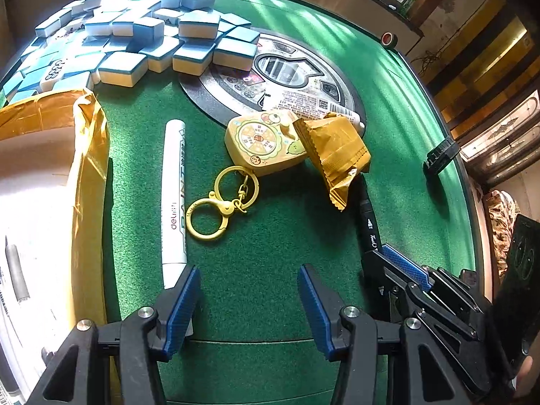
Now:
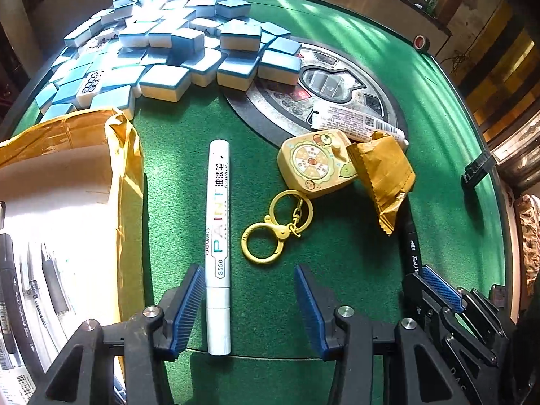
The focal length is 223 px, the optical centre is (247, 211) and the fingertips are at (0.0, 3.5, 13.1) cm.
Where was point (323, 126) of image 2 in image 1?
[275, 107]
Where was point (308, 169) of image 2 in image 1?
[253, 145]
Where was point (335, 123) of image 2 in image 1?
[287, 105]
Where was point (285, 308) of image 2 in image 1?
[232, 288]
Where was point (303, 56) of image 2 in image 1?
[262, 45]
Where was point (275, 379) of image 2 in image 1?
[228, 365]
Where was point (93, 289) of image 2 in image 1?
[48, 271]
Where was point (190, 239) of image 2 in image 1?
[135, 216]
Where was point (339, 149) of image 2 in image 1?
[288, 128]
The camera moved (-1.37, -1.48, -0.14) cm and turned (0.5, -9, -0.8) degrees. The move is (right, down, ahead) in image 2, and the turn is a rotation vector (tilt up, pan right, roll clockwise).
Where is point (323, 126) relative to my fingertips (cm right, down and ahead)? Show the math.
In image 1: (275, 107)
Lens distortion: significant, but it mostly cancels in the depth
Corrected for the turn = (275, 107) rotated by (-0.5, 9, 0.8) degrees = (313, 107)
Disparity in y = 107 - 126 = -19 px
Pixels from centre = 107 - 211 = -104 px
Depth = (focal length * move down - pixels from centre * move ahead) / disparity = (223 * (-1.48) - (-104) * (-0.14)) / (-19) = (-330.04 - 14.56) / (-19) = -344.6 / (-19) = 18.1 cm
Right of the camera ~ 6.8 cm
Down from the camera ~ -7.7 cm
From the fingertips = (right, down, depth) - fingertips = (6.8, -7.7, 18.1) - (0.0, 3.5, 13.1) = (6.8, -11.2, 5.0) cm
Between the fingers? no
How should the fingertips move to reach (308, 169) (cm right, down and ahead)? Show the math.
In image 1: (253, 145)
Lens distortion: small
Corrected for the turn = (253, 145) rotated by (-0.5, 9, 0.8) degrees = (289, 146)
Disparity in y = 146 - 169 = -23 px
Pixels from centre = 146 - 211 = -65 px
Depth = (focal length * move down - pixels from centre * move ahead) / disparity = (223 * (-1.48) - (-65) * (-0.14)) / (-23) = (-330.04 - 9.1) / (-23) = -339.14 / (-23) = 14.7 cm
Right of the camera ~ 4.1 cm
Down from the camera ~ -2.9 cm
From the fingertips = (right, down, depth) - fingertips = (4.1, -2.9, 14.7) - (0.0, 3.5, 13.1) = (4.1, -6.4, 1.6) cm
Between the fingers? no
